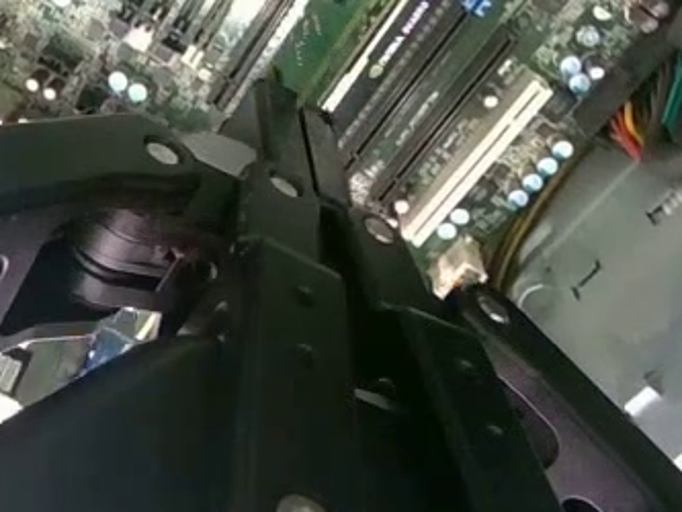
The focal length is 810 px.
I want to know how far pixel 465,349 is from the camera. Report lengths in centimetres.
Roughly 10.6 cm.

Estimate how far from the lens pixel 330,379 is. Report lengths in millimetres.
It's about 86 mm away.

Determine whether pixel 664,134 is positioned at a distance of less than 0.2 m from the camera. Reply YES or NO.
NO

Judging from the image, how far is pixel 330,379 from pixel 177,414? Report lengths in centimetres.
Close to 1.6 cm.

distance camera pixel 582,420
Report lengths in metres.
0.114 m or so.

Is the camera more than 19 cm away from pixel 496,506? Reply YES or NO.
NO

